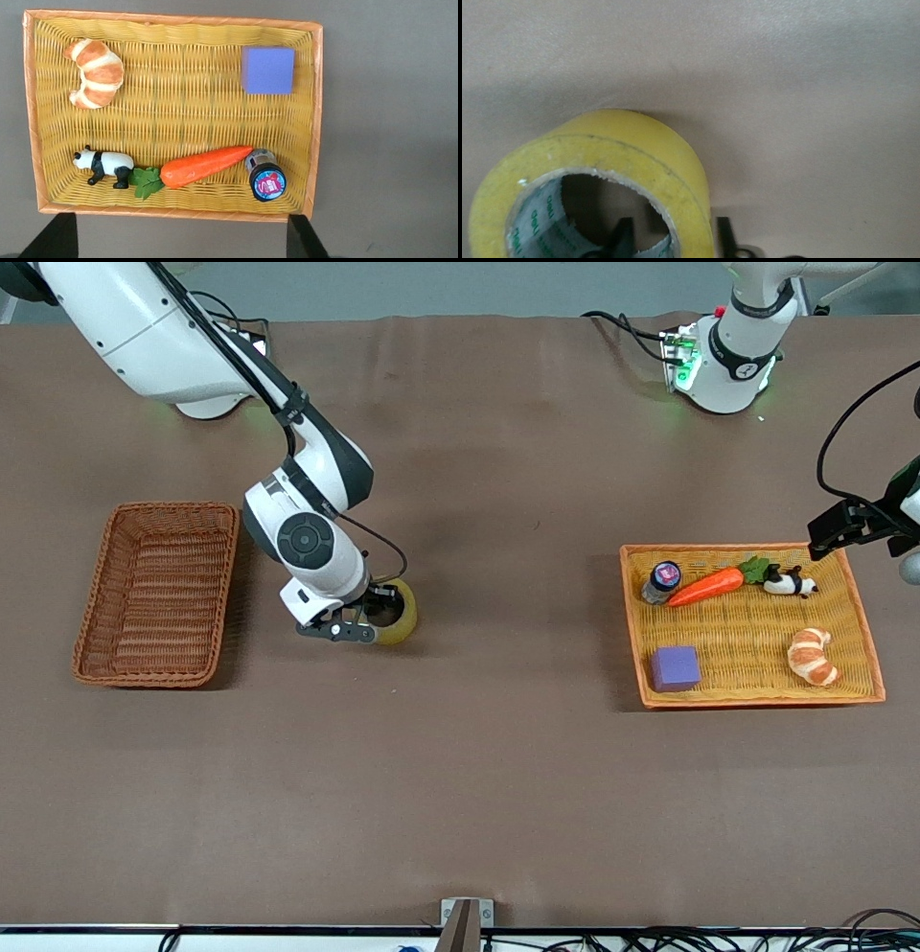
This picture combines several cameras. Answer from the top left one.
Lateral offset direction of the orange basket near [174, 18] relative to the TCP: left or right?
Left
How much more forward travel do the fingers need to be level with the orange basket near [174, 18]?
Around 31.2 cm
